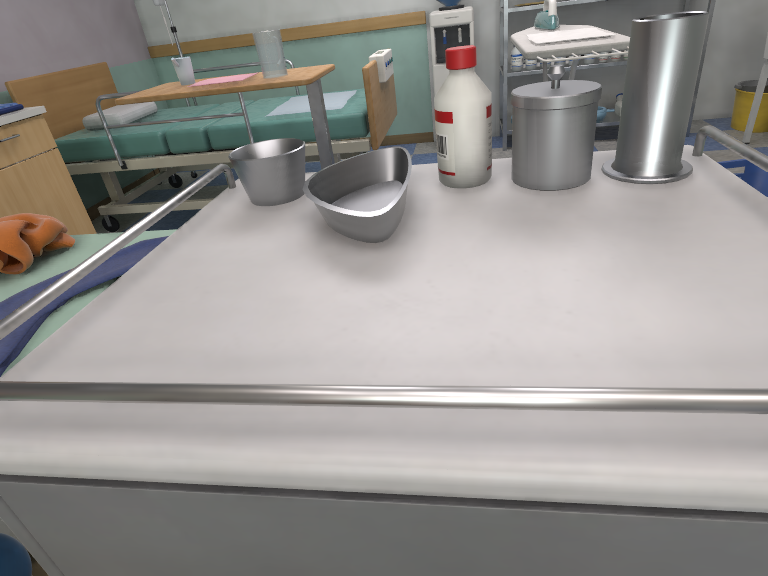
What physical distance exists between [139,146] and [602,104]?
3.384 metres

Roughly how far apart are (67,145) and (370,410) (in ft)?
11.163

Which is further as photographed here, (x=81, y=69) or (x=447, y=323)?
(x=81, y=69)

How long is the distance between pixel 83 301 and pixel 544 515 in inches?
25.37

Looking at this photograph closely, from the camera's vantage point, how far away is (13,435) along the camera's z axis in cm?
27.1

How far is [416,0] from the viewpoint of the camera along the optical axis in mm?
3682

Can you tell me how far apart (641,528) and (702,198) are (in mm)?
327

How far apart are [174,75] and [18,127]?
226.1cm

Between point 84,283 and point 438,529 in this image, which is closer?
point 438,529

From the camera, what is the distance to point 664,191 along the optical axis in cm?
45.3

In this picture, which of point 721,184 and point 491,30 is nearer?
point 721,184

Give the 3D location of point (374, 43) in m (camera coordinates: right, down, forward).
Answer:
(-0.075, -1.939, 3.868)

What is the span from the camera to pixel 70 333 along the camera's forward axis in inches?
14.10

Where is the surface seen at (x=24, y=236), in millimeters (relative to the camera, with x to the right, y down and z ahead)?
(-565, -81, 767)

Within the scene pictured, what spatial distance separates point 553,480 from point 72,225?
290.6 centimetres

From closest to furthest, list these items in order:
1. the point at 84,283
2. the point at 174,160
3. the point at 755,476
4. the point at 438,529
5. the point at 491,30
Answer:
the point at 755,476 → the point at 438,529 → the point at 84,283 → the point at 174,160 → the point at 491,30

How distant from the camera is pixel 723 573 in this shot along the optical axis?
227 millimetres

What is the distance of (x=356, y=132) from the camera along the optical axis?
2.643m

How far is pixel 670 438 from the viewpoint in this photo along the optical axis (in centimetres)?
21.8

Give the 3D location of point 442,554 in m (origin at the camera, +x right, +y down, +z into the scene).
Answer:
(0.030, 0.137, 0.251)

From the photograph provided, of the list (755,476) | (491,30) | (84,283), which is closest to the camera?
(755,476)

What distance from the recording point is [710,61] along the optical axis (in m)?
3.619

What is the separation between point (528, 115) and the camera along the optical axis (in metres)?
0.463
